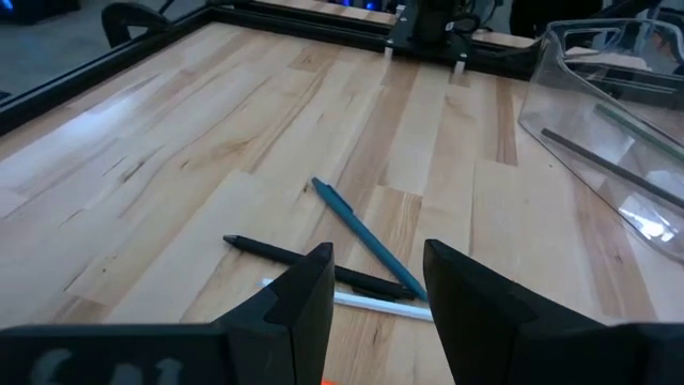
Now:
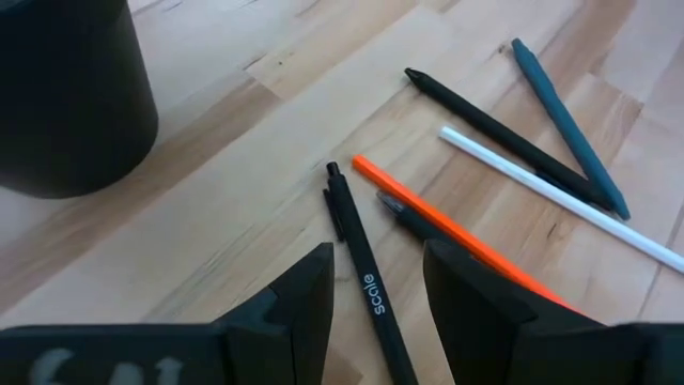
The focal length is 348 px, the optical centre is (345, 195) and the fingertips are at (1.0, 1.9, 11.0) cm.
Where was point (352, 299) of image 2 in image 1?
out of view
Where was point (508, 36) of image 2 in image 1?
[309, 176]
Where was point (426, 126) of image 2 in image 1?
[252, 282]
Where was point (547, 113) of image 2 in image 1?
[352, 231]
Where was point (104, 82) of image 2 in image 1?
out of view
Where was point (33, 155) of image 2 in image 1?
out of view
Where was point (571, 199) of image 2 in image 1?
[382, 303]
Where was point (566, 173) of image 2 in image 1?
[374, 282]
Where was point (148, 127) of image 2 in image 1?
out of view
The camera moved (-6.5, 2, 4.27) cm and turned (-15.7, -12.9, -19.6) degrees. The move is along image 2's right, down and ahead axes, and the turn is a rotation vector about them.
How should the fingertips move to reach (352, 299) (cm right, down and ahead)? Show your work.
Match in image 1: out of view, so can't triangulate
Depth by eye ≈ 16.2 cm
Right of the camera = (x − centre x) × depth ÷ focal length = (352 − 345) × 16.2 ÷ 348 = 0.3 cm
Down from the camera = (y − centre y) × depth ÷ focal length = (299 − 195) × 16.2 ÷ 348 = 4.8 cm
Offset = (right, down, depth) − fingertips = (0.3, 4.8, 16.2) − (1.0, 1.9, 11.0) = (-0.7, 2.9, 5.2) cm
Is that point where the fingertips would close? no
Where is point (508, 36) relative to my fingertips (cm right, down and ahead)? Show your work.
Match in image 1: (309, 176)
Lens distortion: small
Corrected for the turn = (309, 176) rotated by (15.7, 12.9, 19.6) degrees = (413, 79)
Disparity in x = 413 − 508 = -95 px
Pixels from centre = 413 − 345 = 68 px
Depth = (focal length × move right − pixels from centre × move ahead) ÷ disparity = (348 × (-6.5) − 68 × 4.27) ÷ (-95) = (-2262 − 290.36) ÷ (-95) = -2552.36 ÷ (-95) = 26.9 cm
Right of the camera ≈ 12.7 cm
Down from the camera ≈ -12.4 cm
Offset = (right, down, depth) − fingertips = (12.7, -12.4, 26.9) − (1.0, 1.9, 11.0) = (11.7, -14.3, 15.9) cm
Is that point where the fingertips would close? no
